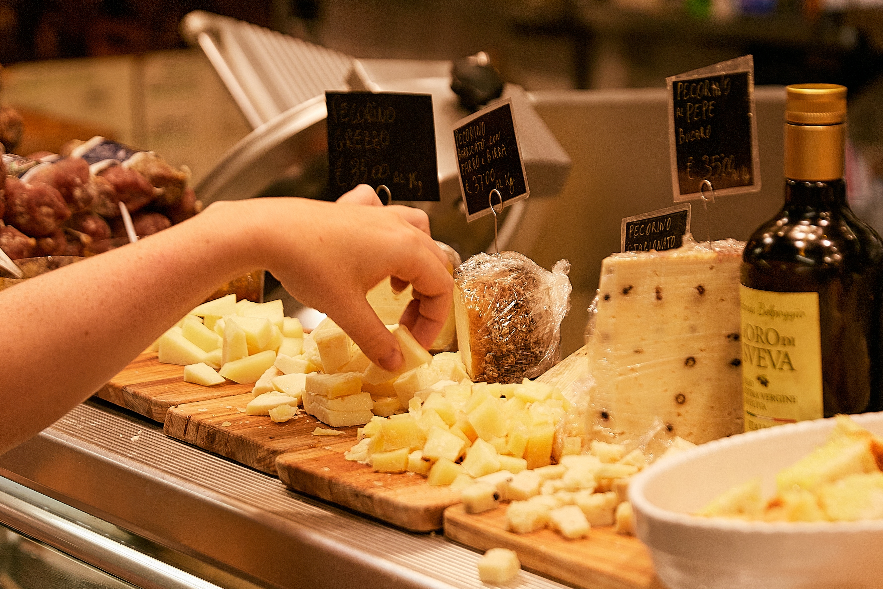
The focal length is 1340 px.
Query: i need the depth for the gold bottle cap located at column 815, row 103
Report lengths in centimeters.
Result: 79.3 centimeters
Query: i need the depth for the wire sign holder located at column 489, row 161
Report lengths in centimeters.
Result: 110.1 centimeters
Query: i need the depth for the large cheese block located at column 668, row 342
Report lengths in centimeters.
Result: 91.1 centimeters
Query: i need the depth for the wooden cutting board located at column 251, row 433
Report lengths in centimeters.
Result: 100.4 centimeters
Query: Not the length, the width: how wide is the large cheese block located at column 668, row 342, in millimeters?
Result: 134 millimeters
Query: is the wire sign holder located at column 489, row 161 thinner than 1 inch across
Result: nope
